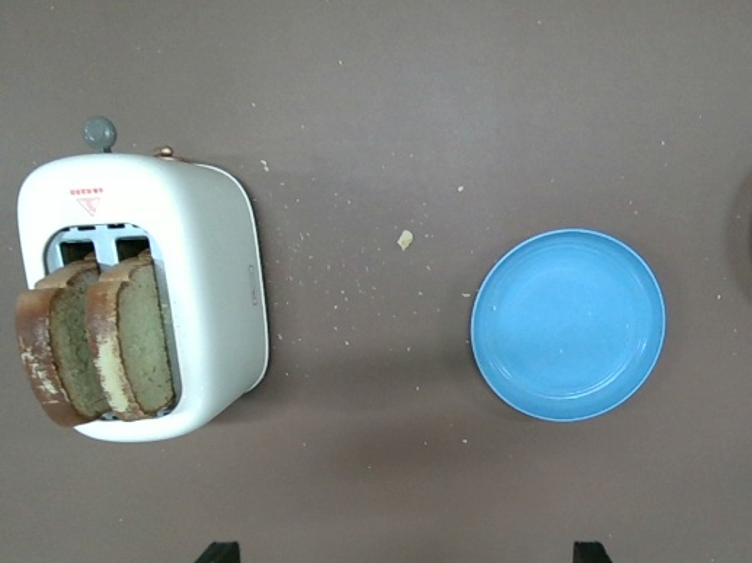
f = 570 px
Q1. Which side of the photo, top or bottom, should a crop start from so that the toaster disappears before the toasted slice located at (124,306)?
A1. top

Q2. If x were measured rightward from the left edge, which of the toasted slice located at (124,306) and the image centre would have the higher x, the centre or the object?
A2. the centre

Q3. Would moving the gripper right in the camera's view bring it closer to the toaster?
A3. no

